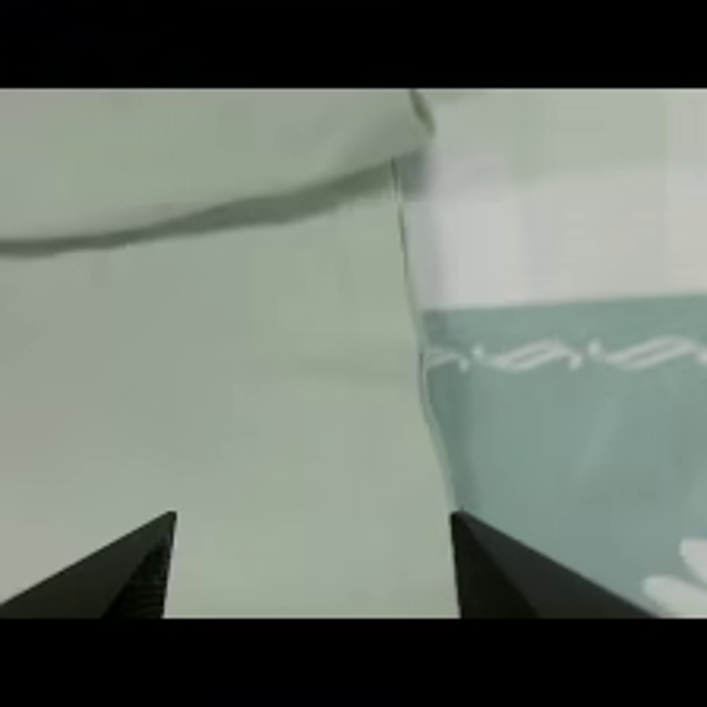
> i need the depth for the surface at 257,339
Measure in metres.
0.285m
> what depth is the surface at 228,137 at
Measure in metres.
0.252m
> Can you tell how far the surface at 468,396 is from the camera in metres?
0.263m
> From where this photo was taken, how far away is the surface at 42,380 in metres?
0.335m
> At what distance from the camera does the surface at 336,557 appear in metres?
0.316m
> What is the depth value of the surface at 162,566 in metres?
0.182m
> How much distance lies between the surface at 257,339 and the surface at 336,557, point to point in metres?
0.103m
